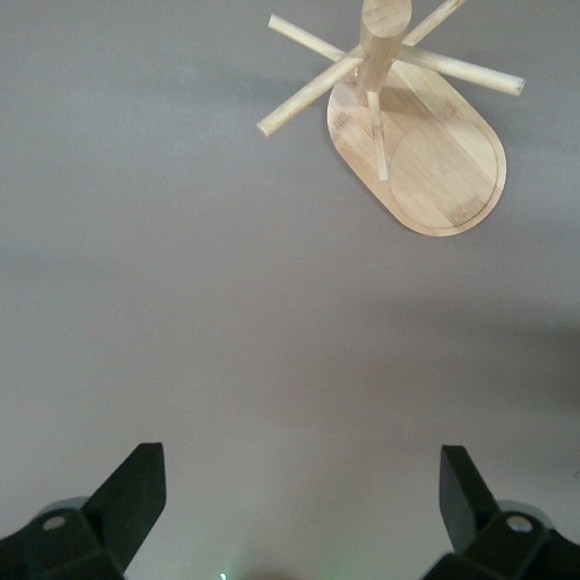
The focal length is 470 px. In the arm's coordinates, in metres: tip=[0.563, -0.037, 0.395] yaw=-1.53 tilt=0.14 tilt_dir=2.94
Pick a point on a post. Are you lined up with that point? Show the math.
Post: at (380, 27)
Going straight down, the gripper lands at: (333, 271)
Gap right in the picture ≈ 0.035 m
Gap up in the picture ≈ 0.172 m
Picture right, in the arm's axes = (cos(yaw), sin(yaw)) = (cos(-1.53), sin(-1.53)) = (0.041, -0.999)
Picture up, in the arm's axes = (-sin(yaw), cos(yaw)) = (0.999, 0.041)
Move = gap right × picture right + gap up × picture up = 0.035 × (0.041, -0.999) + 0.172 × (0.999, 0.041) = (0.173, -0.028) m
New position = tip + move = (0.563, -0.037) + (0.173, -0.028) = (0.736, -0.065) m
Distance to move = √(0.173² + (-0.028)²) = 0.175 m
Lined up (within 0.02 m)? 0.175 ≥ 0.02, so no
